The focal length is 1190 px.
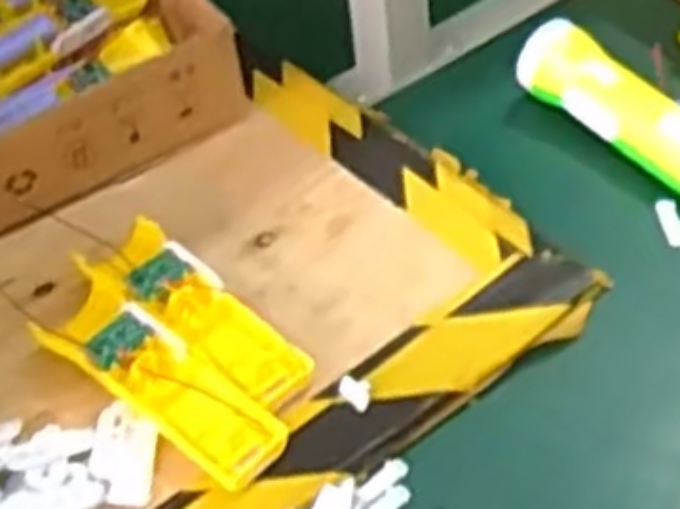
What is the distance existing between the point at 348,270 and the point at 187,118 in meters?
0.164

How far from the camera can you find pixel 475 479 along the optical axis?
2.009 ft

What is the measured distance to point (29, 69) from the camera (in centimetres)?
80.9

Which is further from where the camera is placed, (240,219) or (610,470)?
(240,219)

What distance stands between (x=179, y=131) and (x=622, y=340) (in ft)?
1.047

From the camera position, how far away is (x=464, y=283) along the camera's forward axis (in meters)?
0.694

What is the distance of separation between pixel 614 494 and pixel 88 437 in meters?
0.277

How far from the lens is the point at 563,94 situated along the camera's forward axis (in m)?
0.786

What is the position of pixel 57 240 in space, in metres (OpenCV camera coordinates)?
(-0.175, -0.009, 0.745)

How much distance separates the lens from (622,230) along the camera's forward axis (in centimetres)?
72.3

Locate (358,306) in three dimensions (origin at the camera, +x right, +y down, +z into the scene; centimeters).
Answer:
(1.1, 3.0, 68.8)

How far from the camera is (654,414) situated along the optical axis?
0.635m

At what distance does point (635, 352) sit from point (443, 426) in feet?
0.398

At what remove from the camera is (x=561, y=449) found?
622 mm

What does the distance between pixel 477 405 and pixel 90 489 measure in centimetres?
20.8

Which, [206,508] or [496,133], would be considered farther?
[496,133]

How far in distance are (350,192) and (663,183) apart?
197 mm

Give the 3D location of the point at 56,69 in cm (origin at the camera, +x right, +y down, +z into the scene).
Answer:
(-19.1, -12.5, 81.1)

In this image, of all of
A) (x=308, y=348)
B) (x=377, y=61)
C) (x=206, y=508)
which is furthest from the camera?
(x=377, y=61)

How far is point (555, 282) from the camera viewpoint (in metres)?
0.691

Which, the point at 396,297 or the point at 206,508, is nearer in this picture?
the point at 206,508

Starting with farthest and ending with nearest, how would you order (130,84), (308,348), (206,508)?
(130,84)
(308,348)
(206,508)

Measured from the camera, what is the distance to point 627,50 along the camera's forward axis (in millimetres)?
808
